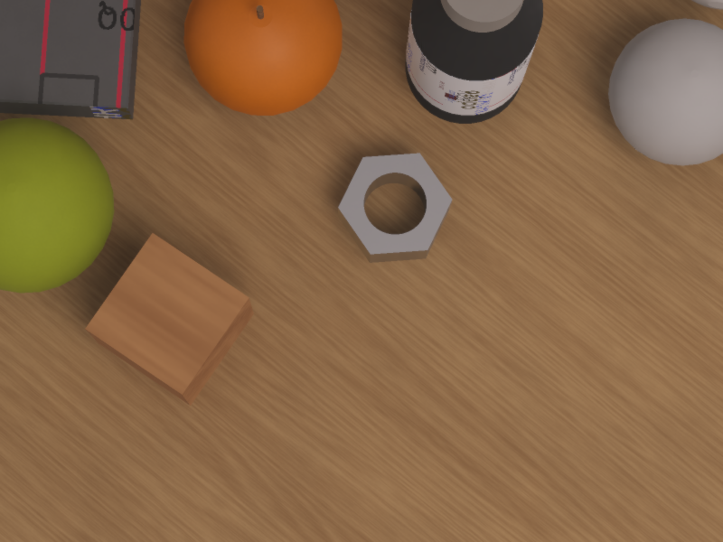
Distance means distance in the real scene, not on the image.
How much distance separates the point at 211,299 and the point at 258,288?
0.048 meters

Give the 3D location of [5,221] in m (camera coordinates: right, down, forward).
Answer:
(-0.130, -0.018, 0.755)

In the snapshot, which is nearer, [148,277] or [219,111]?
[148,277]

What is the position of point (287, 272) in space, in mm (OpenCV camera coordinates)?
(-29, 1, 818)

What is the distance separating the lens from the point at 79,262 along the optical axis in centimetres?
77.5

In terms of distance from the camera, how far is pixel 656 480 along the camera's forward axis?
807mm

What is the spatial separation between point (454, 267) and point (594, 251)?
56 mm

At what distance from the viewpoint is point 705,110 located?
776mm

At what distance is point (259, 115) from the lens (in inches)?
31.59

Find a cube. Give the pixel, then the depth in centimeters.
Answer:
[171,319], 77.0 centimeters

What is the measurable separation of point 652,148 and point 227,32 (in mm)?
168

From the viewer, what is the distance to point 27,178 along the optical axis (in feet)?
2.479

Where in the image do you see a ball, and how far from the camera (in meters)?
(49, 205), 0.757 meters

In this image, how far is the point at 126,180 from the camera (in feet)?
2.701

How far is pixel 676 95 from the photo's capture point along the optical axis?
0.775m

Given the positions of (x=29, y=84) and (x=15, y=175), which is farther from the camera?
(x=29, y=84)

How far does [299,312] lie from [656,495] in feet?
0.514

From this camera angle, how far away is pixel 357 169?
804mm
